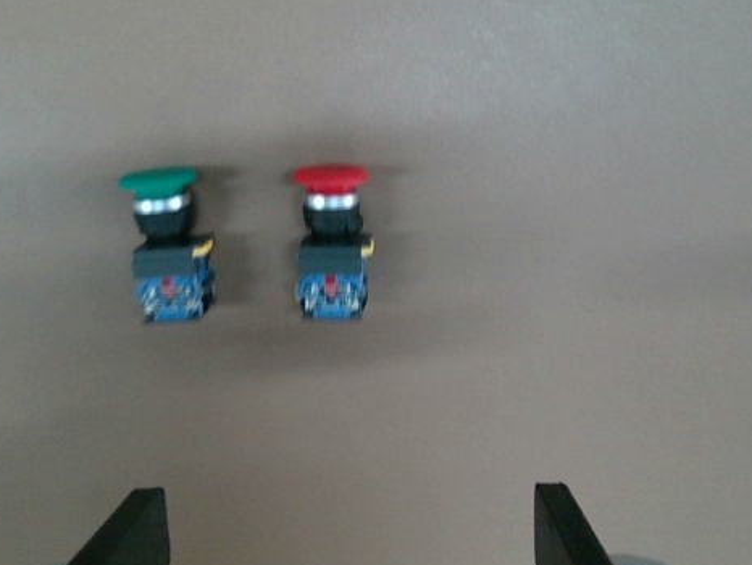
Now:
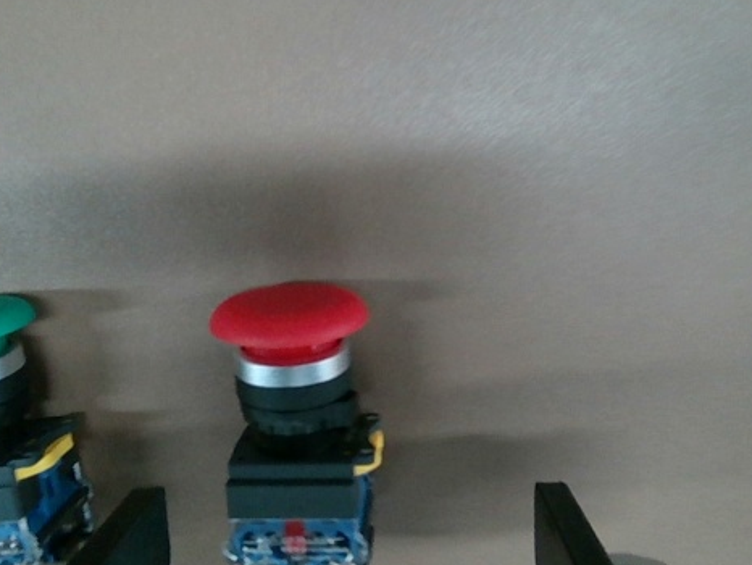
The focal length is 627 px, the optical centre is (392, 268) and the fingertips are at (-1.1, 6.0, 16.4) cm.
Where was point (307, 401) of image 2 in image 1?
[338, 214]
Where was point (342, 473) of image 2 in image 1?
[355, 252]
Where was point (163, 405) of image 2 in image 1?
[257, 228]
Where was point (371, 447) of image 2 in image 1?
[369, 243]
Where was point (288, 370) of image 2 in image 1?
[328, 198]
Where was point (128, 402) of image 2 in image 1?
[238, 227]
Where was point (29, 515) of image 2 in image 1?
[197, 275]
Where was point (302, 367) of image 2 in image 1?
[336, 197]
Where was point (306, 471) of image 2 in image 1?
[337, 250]
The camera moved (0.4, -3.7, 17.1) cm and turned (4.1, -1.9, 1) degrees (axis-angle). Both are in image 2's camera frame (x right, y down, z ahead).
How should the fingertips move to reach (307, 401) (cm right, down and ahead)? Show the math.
Match in image 1: (338, 214)
Lens distortion: small
Without the rotation = (338, 214) rotated by (-4.1, 1.9, -1) degrees = (359, 260)
Parallax in y = 260 - 401 = -141 px
Pixels from centre = 260 - 268 = -8 px
Depth = (focal length * move down - pixels from centre * move ahead) / parallax = (627 * (-3.7) - (-8) * 17.1) / (-141) = (-2319.9 - (-136.8)) / (-141) = -2183.1 / (-141) = 15.5 cm
Right of the camera = (x - centre x) * depth / focal length = (307 - 392) * 15.5 / 627 = -2.1 cm
Down from the camera = (y - centre y) * depth / focal length = (401 - 268) * 15.5 / 627 = 3.3 cm
From the fingertips = (right, down, depth) - fingertips = (-2.1, 3.3, 15.5) - (-1.1, 6.0, 16.4) = (-1.0, -2.7, -0.9) cm
Between the fingers? no
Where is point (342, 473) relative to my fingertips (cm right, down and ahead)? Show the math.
Match in image 1: (355, 252)
Lens distortion: small
Without the rotation = (355, 252) rotated by (-4.1, 1.9, -1) degrees = (376, 297)
Parallax in y = 297 - 473 = -176 px
Pixels from centre = 297 - 268 = 29 px
Depth = (focal length * move down - pixels from centre * move ahead) / parallax = (627 * (-3.7) - 29 * 17.1) / (-176) = (-2319.9 - 495.9) / (-176) = -2815.8 / (-176) = 16.0 cm
Right of the camera = (x - centre x) * depth / focal length = (342 - 392) * 16.0 / 627 = -1.3 cm
Down from the camera = (y - centre y) * depth / focal length = (473 - 268) * 16.0 / 627 = 5.2 cm
From the fingertips = (right, down, depth) - fingertips = (-1.3, 5.2, 16.0) - (-1.1, 6.0, 16.4) = (-0.2, -0.8, -0.4) cm
Between the fingers? yes
